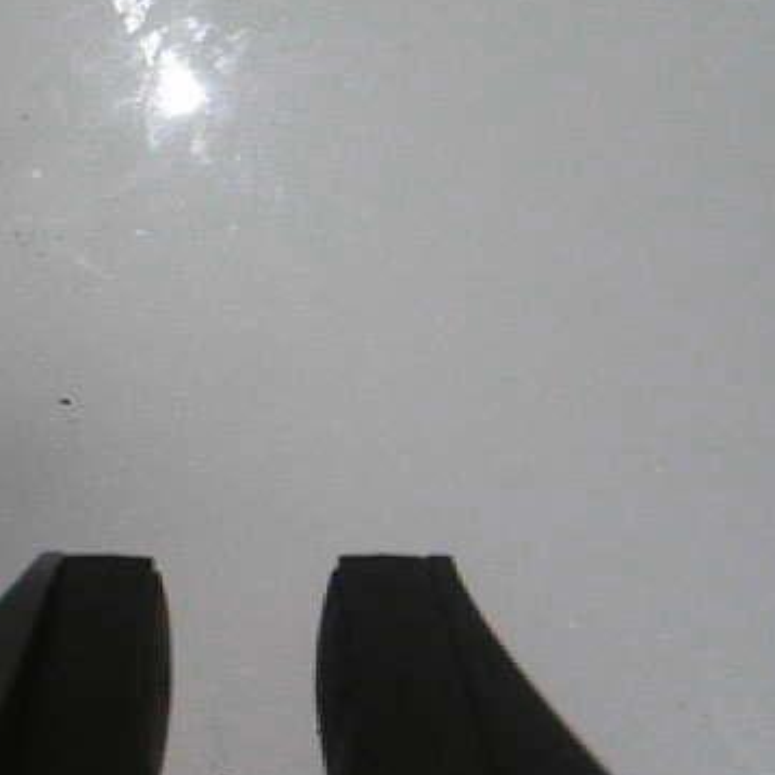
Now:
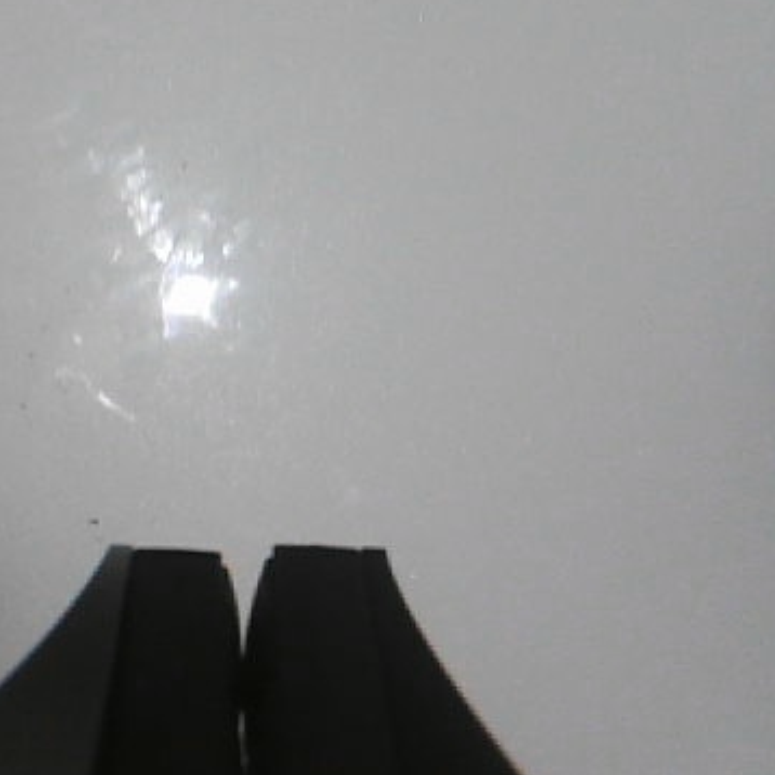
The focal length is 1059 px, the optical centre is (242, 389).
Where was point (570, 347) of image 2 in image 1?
[637, 192]
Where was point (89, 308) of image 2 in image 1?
[53, 139]
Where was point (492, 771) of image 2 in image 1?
on the gripper
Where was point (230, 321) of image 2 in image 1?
[225, 156]
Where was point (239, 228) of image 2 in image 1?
[236, 38]
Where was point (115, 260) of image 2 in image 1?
[85, 77]
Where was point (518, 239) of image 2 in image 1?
[579, 54]
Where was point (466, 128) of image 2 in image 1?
out of view
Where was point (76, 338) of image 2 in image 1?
[38, 177]
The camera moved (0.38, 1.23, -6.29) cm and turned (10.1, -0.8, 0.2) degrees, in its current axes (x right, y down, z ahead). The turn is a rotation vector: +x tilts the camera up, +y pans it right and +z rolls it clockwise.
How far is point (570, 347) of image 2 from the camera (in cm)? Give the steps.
Same point in image 1: (637, 192)
Lens distortion: small
With the camera's turn undone = (637, 192) rotated by (-10.1, 0.8, -0.2) degrees = (647, 379)
Parallax in x = 647 - 570 = 77 px
Pixels from centre = 647 - 242 = 405 px
Depth = (focal length × move right - pixels from centre × move ahead) / parallax = (1059 × 0.38 - 405 × (-6.29)) / 77 = (402.42 - (-2547.45)) / 77 = 2949.87 / 77 = 38.3 cm
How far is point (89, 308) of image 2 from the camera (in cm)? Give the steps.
Same point in image 1: (53, 139)
Lens distortion: small
With the camera's turn undone = (53, 139) rotated by (-10.1, 0.8, -0.2) degrees = (72, 331)
Parallax in y = 331 - 308 = 23 px
Pixels from centre = 331 - 389 = -58 px
Depth = (focal length × move down - pixels from centre × move ahead) / parallax = (1059 × 1.23 - (-58) × (-6.29)) / 23 = (1302.57 - 364.82) / 23 = 937.75 / 23 = 40.8 cm
